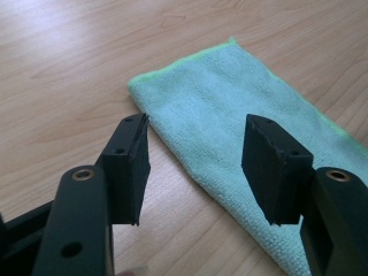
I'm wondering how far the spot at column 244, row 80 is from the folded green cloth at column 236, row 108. I get 31 millimeters.
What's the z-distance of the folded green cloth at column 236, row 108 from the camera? The camera is 195 millimeters from the folded green cloth at column 236, row 108.
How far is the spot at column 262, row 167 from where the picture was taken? That's 85 millimeters.
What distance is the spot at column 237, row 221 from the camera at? Around 153 millimeters.
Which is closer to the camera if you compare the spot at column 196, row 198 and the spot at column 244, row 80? Should be the spot at column 196, row 198.
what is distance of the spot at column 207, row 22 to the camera Looks like 257 millimeters.
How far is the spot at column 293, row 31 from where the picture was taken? Approximately 269 millimeters.
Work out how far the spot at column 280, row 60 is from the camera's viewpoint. I'd estimate 241 millimeters.
